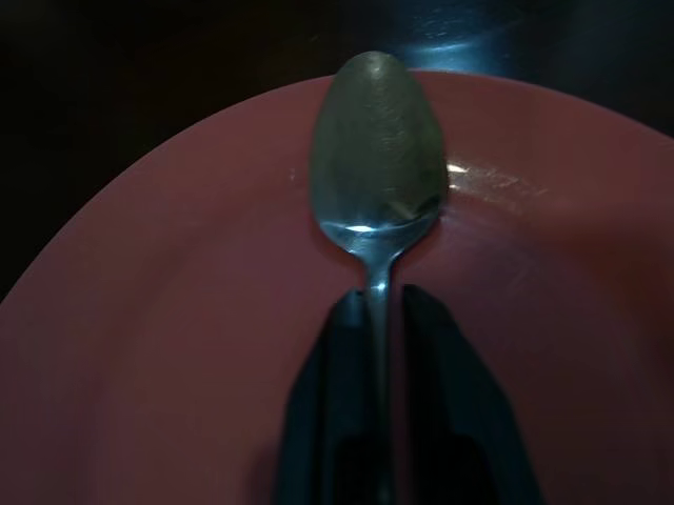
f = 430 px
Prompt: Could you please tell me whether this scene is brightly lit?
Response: No, it is quite dim.

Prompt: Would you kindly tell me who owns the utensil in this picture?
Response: I'm sorry, but I can't tell who owns it from the photo.

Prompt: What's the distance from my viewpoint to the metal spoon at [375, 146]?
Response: 11.8 cm

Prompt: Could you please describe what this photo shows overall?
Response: A metal spoon lies on a reddish plate, with its bowl near the plate's rim. Two dark gripper fingers sit on either side of the spoon's handle. The surface behind the plate is very dark, with a faint bluish reflection.

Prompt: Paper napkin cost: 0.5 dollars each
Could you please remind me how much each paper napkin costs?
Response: 0.5 dollars

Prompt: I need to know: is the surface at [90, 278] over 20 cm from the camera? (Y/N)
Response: N

